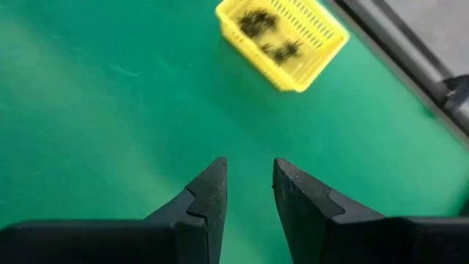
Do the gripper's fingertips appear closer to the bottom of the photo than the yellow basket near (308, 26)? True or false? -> True.
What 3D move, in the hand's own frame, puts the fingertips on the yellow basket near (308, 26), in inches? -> Right 3.9 inches, then up 3.0 inches, then forward 11.4 inches.
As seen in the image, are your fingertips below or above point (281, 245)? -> Above.
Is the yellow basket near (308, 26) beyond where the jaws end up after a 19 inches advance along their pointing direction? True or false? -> False.
